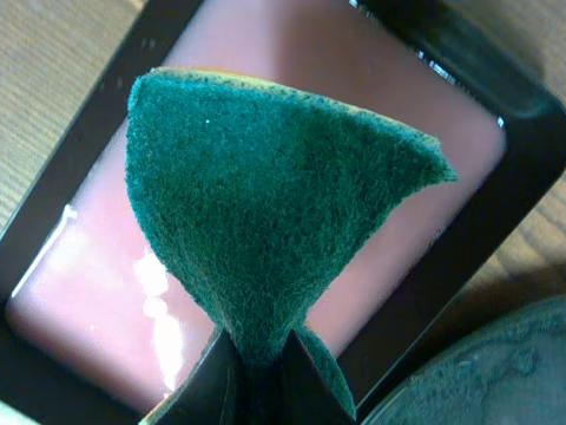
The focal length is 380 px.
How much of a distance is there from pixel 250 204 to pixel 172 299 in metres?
0.160

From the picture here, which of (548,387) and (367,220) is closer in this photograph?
(367,220)

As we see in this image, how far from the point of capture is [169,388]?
8.89 inches

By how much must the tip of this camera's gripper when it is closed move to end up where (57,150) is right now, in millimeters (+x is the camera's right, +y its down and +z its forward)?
(-93, -61, 68)

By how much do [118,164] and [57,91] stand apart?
0.050m

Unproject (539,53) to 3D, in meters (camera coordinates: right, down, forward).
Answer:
(0.133, -0.083, 0.207)

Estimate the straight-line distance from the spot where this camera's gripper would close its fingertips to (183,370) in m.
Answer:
0.152

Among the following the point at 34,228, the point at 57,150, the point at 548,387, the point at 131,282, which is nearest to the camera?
the point at 57,150

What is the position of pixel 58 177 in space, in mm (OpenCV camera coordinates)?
(-108, -17, 177)

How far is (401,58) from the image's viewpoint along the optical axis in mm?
200

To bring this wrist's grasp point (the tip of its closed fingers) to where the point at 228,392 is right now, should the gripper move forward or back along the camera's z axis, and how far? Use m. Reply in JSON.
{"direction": "back", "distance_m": 0.031}

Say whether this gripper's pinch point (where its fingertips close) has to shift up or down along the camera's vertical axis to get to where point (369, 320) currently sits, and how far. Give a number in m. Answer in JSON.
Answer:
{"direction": "down", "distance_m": 0.028}

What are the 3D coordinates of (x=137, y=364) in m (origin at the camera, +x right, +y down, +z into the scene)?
(-0.087, 0.090, 0.222)

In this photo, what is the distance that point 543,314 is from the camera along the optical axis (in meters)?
0.225

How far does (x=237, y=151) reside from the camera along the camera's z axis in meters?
0.075

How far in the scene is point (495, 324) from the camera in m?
0.225

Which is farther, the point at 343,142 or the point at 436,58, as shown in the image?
the point at 436,58

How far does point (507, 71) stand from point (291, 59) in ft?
0.323

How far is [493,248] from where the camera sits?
0.180m

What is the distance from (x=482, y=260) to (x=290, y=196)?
0.142 m

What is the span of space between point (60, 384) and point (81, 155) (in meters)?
0.131

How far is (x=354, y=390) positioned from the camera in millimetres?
201

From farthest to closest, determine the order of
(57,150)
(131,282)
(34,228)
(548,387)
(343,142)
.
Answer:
(548,387), (131,282), (34,228), (57,150), (343,142)

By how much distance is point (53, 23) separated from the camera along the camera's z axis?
0.189 metres

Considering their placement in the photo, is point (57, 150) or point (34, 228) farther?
point (34, 228)

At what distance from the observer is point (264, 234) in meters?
0.077

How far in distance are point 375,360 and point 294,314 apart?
0.139m
